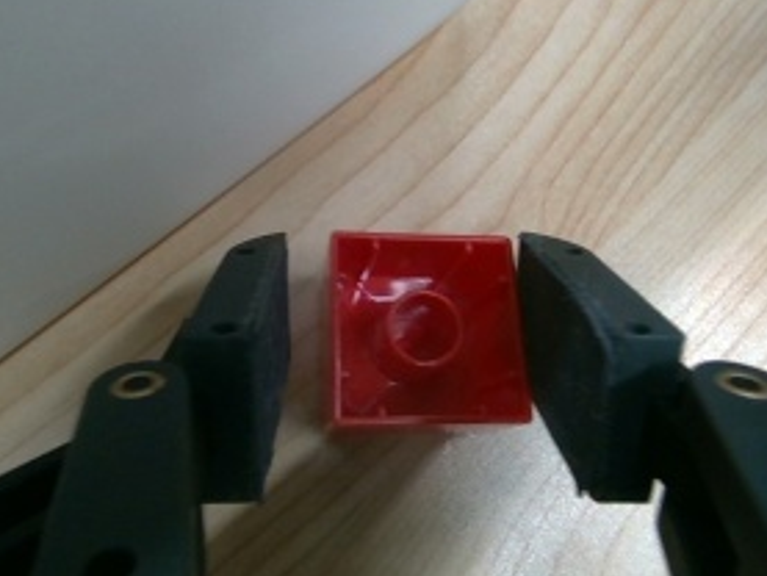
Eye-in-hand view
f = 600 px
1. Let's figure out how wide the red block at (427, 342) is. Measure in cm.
2.9 cm
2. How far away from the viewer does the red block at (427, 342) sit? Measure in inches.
3.5 in
